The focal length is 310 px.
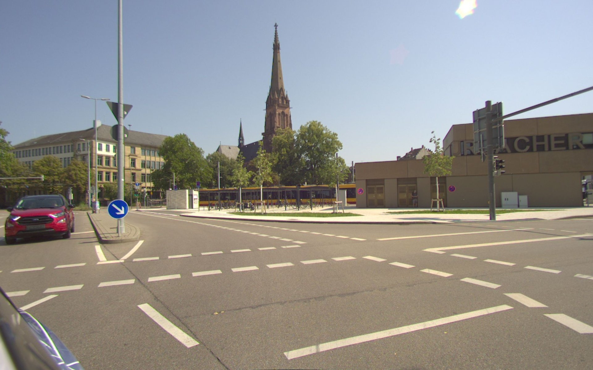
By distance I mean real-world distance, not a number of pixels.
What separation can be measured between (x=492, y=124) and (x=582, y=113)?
52.2ft

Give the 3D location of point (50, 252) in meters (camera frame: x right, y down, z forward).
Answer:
(-5.93, 1.65, 7.56)

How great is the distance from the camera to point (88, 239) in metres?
10.3

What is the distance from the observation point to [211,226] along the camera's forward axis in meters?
14.0

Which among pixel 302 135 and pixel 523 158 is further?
pixel 302 135

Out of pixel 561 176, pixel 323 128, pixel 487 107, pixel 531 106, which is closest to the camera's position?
pixel 531 106

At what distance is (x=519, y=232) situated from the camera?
9901 mm

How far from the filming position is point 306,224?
14.9 m

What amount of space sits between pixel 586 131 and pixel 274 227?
92.6 ft

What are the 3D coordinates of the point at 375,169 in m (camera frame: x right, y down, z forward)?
(8.36, -1.41, 30.82)

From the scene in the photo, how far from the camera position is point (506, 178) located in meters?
27.0

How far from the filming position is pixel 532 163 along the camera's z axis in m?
26.3

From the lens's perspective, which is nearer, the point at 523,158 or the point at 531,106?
the point at 531,106

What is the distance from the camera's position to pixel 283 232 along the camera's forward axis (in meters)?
11.4

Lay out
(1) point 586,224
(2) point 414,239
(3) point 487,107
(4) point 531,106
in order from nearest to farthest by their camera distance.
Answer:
(2) point 414,239 → (1) point 586,224 → (4) point 531,106 → (3) point 487,107

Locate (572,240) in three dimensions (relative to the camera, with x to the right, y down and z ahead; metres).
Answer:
(7.56, 1.49, 8.29)

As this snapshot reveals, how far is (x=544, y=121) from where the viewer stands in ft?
85.4

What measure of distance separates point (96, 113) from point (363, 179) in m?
29.5

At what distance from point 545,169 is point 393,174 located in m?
12.2

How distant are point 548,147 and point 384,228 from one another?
23.2m

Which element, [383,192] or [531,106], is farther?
[383,192]

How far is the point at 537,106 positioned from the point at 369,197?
18.2 metres

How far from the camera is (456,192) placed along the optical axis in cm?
2824
